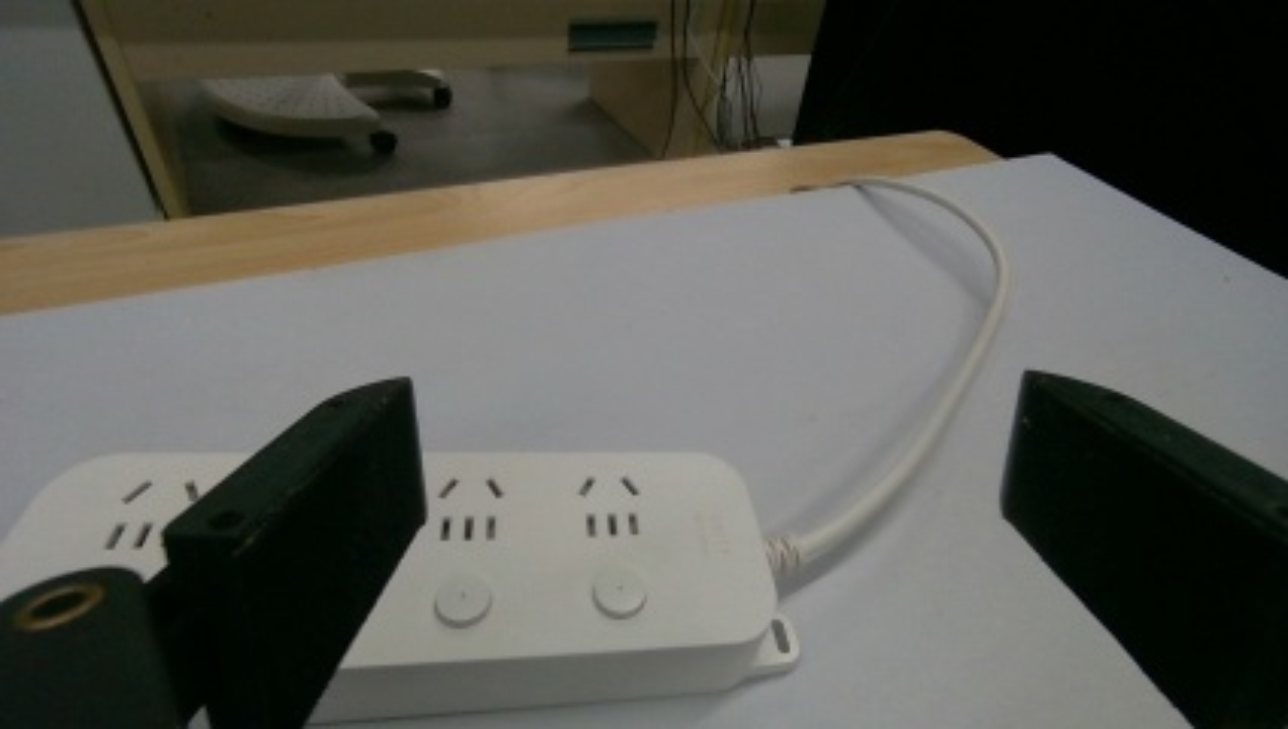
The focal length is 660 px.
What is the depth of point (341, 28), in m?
1.205
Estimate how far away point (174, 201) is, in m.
1.213
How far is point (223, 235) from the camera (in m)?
0.358
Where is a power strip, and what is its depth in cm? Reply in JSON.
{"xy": [578, 590], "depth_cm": 18.1}
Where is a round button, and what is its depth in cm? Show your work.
Location: (463, 599)
Opposite edges: (435, 601), (490, 601)
Apparent size = 490 - 435 = 55 px
Real size: about 1.4 cm
Depth = focal length * real size / apparent size = 660 * 1.4 / 55 = 16.8 cm
